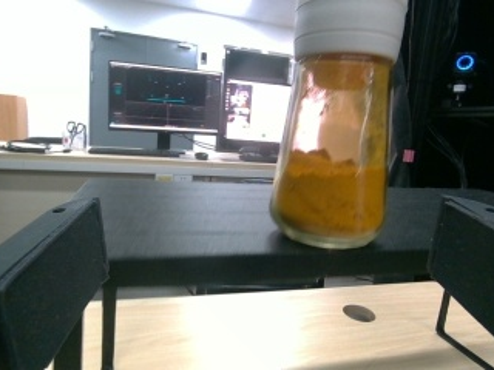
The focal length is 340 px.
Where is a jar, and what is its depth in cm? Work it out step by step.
Position in the image: (334, 178)
Opposite edges: (288, 115), (389, 127)
Apparent size = sqrt((389 - 288)^2 + (127 - 115)^2) = 102 px
Physical size ≈ 5.6 cm
Depth = focal length * physical size / apparent size = 340 * 5.6 / 102 = 18.7 cm
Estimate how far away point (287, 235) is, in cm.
19.3
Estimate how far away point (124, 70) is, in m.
1.737
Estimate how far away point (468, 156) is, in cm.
143.7
